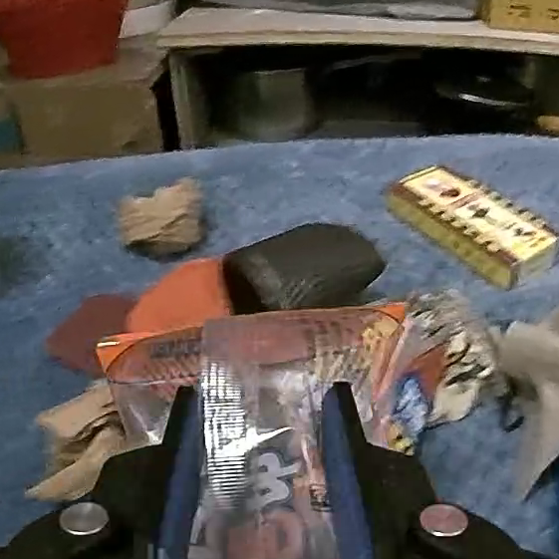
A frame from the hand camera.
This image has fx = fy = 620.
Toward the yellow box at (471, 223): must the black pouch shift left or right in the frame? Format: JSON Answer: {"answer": "right"}
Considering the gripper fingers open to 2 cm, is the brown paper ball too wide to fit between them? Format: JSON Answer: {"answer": true}
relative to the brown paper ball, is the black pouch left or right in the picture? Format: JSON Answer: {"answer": "right"}
